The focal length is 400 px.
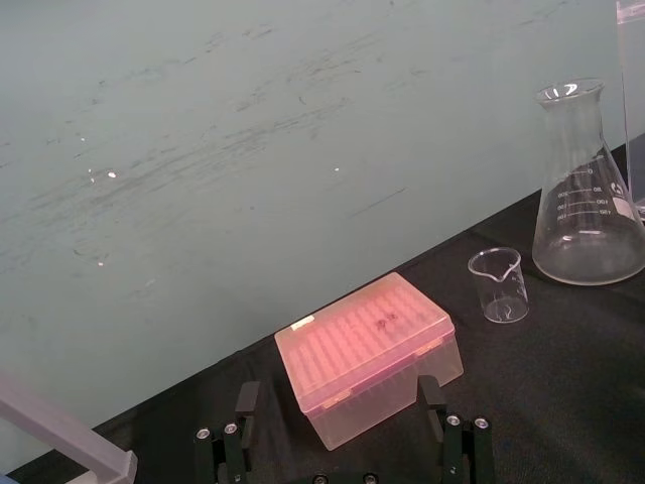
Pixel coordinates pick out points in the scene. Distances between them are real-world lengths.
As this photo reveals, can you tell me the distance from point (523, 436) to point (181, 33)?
57.4cm

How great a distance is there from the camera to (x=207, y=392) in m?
0.400

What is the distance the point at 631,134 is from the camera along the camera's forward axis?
1.012 ft

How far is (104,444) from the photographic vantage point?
32.6cm

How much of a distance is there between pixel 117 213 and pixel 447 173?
53.6 cm

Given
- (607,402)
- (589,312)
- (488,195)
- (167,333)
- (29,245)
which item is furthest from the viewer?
(488,195)

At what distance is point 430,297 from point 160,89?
1.442 feet

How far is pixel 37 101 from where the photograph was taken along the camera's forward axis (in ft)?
1.629

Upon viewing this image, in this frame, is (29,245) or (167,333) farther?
(167,333)

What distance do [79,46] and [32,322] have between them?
0.384 metres

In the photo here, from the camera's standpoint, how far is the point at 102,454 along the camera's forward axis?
1.041 ft

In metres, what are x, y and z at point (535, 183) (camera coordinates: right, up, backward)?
(0.408, 0.115, -0.774)

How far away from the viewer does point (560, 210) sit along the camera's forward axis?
31.3cm

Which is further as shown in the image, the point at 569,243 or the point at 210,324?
the point at 210,324

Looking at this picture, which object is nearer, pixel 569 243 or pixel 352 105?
pixel 569 243

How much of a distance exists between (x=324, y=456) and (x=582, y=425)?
0.159 m

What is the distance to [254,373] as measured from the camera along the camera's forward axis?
1.296 ft

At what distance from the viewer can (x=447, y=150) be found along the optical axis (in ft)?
2.278

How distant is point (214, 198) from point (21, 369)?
382 mm

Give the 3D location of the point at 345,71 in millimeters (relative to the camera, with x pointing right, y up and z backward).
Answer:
(29, 259, -602)

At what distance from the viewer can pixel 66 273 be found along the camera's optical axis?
562mm

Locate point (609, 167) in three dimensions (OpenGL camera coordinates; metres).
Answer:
(0.211, 0.055, -0.295)

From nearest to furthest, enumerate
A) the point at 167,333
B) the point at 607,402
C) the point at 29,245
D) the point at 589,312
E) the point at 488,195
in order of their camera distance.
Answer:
the point at 607,402 → the point at 589,312 → the point at 29,245 → the point at 167,333 → the point at 488,195
